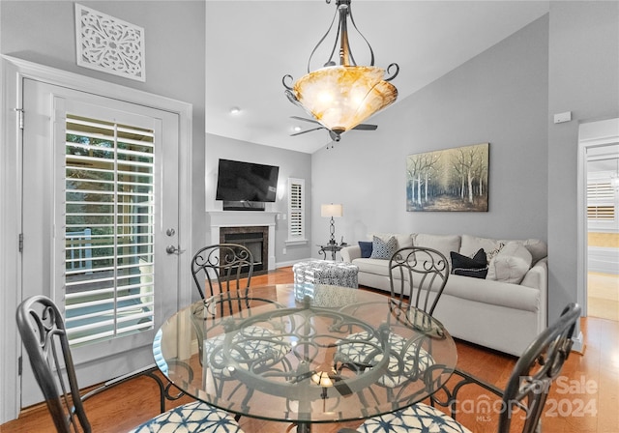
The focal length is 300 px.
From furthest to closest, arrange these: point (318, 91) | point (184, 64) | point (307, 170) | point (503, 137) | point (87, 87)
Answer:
point (307, 170) → point (503, 137) → point (184, 64) → point (87, 87) → point (318, 91)

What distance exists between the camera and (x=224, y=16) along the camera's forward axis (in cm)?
319

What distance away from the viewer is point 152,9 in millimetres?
2270

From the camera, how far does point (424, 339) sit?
152 cm

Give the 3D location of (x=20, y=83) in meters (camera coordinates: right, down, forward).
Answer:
(-1.69, -0.78, 1.77)

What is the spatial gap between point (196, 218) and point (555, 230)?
3.32 meters

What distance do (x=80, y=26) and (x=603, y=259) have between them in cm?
702

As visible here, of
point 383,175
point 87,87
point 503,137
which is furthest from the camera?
point 383,175

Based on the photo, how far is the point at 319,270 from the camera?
435 centimetres

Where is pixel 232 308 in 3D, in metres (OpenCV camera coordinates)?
(-0.51, 0.61, 1.99)

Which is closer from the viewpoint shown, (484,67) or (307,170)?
(484,67)

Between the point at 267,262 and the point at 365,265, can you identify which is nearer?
the point at 365,265

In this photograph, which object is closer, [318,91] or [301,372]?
[301,372]

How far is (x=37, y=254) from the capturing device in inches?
72.6

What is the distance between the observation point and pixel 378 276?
465cm

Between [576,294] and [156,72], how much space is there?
411 centimetres

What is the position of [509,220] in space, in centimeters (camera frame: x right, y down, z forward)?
(282, 6, 427)

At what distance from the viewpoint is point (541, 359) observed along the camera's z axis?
80cm

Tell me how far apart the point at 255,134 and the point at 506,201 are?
437 centimetres

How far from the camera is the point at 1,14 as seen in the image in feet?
5.57

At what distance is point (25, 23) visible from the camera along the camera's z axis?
5.83 feet

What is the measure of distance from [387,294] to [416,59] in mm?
3534

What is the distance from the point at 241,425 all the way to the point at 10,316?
149 centimetres
